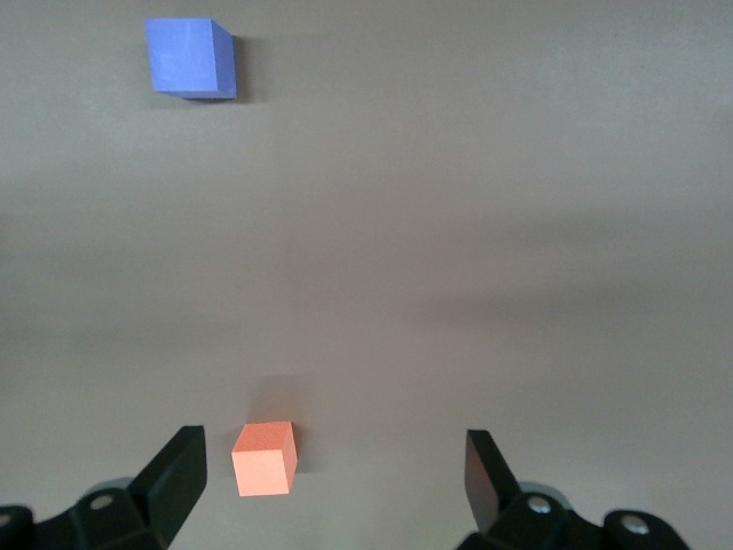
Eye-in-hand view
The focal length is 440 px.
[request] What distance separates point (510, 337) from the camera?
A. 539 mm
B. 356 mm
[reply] A.
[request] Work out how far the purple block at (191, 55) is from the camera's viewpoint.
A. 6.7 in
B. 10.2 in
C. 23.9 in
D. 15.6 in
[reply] D.
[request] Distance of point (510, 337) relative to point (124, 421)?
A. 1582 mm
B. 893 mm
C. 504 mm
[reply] C.
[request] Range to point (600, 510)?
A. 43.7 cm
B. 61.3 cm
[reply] B.
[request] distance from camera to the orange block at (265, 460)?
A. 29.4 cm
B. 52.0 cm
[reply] B.
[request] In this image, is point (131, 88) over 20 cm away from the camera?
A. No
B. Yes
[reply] B.
